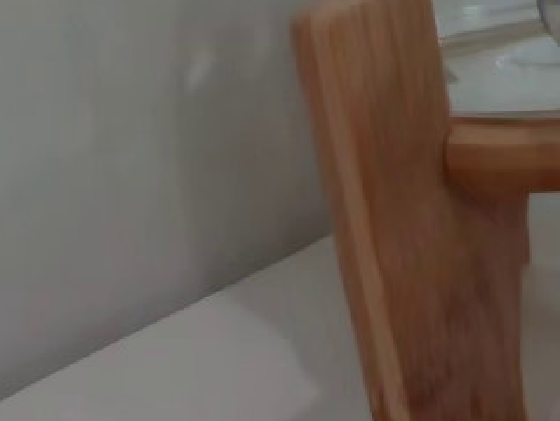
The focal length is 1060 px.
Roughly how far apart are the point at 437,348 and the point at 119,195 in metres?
0.18

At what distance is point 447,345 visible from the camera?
0.27m

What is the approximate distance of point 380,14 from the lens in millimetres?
233

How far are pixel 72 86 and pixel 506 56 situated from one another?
0.539ft

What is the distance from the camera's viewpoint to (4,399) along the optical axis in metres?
0.40

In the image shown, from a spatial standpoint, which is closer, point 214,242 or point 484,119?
point 484,119

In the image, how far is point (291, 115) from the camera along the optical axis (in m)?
0.45

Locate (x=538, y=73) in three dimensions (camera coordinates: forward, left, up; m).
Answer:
(0.274, -0.064, 0.034)

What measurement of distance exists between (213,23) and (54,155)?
0.08 metres

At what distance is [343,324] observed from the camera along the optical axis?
1.277 feet

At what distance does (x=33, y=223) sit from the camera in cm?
38.8

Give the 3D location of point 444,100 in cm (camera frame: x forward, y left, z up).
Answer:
(25.1, -3.8, 2.6)

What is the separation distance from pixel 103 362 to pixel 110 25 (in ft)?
0.41

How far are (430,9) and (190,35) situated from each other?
0.595 feet

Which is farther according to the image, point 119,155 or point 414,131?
point 119,155

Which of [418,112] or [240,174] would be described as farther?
[240,174]

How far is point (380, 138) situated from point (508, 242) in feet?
0.18

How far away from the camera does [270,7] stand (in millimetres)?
429

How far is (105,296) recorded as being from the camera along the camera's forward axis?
41.4cm

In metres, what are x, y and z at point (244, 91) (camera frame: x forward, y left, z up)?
(0.431, 0.014, 0.049)

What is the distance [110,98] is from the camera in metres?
0.40
